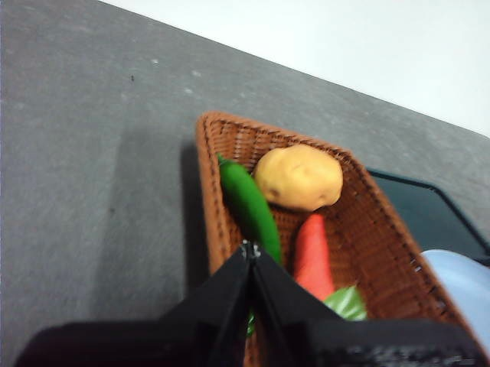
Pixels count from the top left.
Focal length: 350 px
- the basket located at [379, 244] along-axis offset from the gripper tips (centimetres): 17.2
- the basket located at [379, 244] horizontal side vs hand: right
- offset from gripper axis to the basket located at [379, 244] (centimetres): right: 12.1; down: 9.6
